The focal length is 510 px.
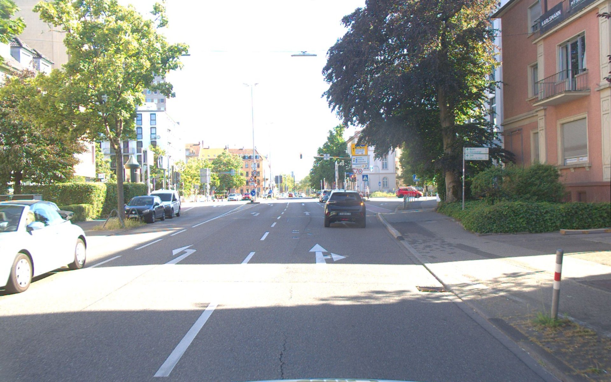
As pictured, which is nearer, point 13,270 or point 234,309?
point 234,309

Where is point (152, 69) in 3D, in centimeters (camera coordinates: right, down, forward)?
(-727, -516, 2360)

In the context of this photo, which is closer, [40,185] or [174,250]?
[174,250]

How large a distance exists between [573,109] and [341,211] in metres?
11.3

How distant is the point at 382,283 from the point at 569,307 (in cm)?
310

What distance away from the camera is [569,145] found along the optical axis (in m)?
23.4

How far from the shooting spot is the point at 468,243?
47.1 feet

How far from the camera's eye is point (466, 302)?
289 inches

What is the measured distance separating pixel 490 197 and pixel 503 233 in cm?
303

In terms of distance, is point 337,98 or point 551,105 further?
point 337,98

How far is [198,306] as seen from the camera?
23.0 ft

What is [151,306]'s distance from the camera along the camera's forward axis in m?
6.86

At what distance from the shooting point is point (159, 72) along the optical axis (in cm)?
2347

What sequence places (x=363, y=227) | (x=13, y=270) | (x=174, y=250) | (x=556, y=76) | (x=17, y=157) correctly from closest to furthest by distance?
(x=13, y=270) → (x=174, y=250) → (x=363, y=227) → (x=556, y=76) → (x=17, y=157)

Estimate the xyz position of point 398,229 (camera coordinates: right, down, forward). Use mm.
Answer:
(3213, 1438, 18689)

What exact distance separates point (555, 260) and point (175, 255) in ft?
28.0

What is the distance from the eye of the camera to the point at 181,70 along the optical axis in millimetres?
24027

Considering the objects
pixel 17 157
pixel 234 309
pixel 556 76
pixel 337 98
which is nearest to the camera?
pixel 234 309

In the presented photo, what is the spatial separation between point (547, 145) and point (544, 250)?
14.7 meters

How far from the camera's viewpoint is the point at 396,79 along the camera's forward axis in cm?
2554

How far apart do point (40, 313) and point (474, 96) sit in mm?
25677

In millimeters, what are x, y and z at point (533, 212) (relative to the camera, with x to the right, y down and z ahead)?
(7276, 778, 16800)

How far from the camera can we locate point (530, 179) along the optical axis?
66.8 feet
